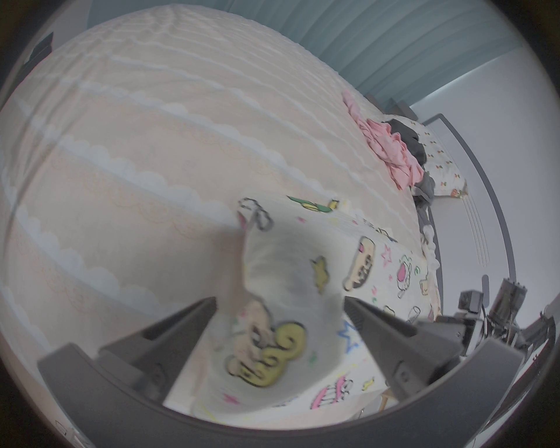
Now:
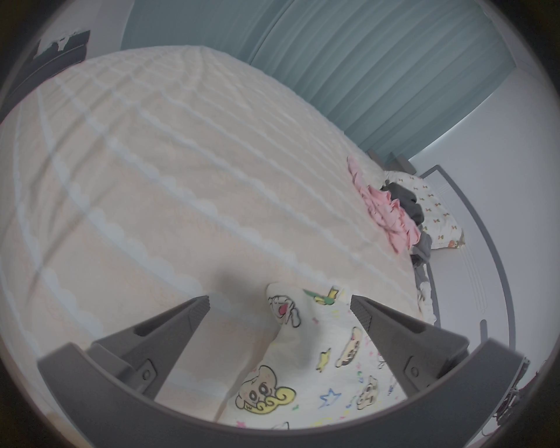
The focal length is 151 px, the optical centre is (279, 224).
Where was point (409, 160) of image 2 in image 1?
[411, 107]
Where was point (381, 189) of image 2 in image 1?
[381, 122]
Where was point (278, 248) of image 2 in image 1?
[261, 147]
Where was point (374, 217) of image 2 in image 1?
[374, 149]
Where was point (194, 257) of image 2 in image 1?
[159, 152]
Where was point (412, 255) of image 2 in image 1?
[415, 197]
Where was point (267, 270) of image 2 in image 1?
[247, 167]
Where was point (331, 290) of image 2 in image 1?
[331, 201]
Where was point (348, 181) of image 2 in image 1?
[344, 111]
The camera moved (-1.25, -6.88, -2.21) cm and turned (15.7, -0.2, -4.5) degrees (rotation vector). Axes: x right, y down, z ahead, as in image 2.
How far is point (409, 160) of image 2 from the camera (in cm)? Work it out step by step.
Match in image 1: (411, 107)
Lens distortion: too large to triangulate
Depth by eye ≈ 118.3 cm
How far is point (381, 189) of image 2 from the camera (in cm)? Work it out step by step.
Match in image 1: (381, 122)
Lens distortion: too large to triangulate
Depth by eye ≈ 55.2 cm
